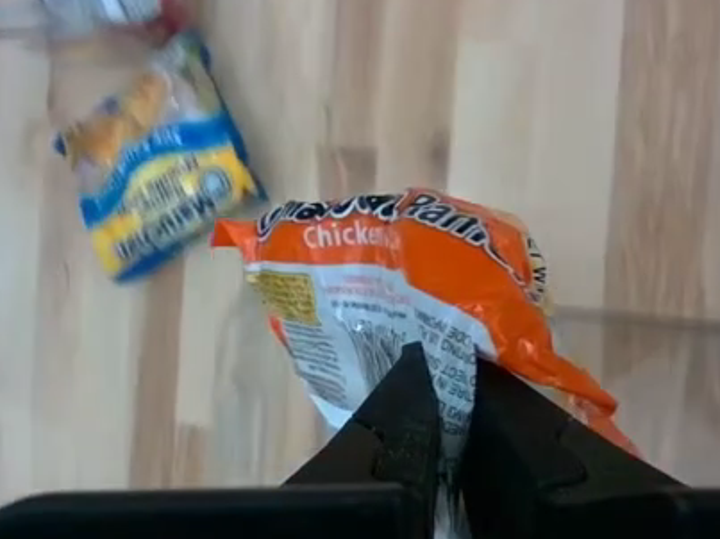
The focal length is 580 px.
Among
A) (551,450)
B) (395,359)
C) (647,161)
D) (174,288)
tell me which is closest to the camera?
(551,450)

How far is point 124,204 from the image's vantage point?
36.7 cm

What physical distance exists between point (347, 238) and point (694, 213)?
258 mm

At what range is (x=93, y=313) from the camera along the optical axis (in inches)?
16.00

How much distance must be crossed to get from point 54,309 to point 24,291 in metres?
0.030

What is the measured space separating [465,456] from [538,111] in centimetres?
27.8

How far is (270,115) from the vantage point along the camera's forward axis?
1.224 feet

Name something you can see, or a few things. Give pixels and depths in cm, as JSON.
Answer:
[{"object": "orange chicken ramen packet", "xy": [404, 295], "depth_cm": 10.5}]

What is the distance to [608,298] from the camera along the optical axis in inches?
12.19

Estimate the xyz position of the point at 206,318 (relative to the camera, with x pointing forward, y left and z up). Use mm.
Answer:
(381, 99, -32)

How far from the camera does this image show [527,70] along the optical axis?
327mm

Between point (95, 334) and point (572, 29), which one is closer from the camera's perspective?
point (572, 29)

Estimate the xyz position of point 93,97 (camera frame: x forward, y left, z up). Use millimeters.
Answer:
(413, 186, 121)

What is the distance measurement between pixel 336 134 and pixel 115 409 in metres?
0.237

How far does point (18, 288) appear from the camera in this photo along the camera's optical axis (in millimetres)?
426

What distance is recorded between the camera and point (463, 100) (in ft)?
1.108

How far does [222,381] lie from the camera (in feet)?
1.232

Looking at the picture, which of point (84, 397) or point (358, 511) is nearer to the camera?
point (358, 511)
